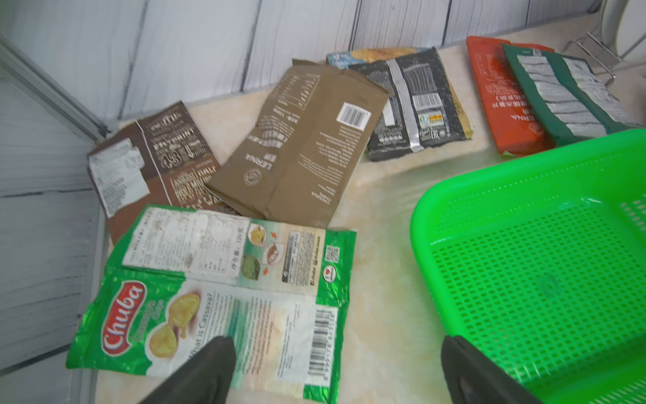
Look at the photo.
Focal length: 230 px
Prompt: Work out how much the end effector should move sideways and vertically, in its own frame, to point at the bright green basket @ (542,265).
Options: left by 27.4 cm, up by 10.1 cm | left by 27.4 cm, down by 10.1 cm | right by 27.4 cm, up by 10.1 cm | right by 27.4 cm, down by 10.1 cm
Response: right by 27.4 cm, down by 10.1 cm

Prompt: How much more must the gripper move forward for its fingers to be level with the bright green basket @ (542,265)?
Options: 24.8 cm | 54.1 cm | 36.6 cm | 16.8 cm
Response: 16.8 cm

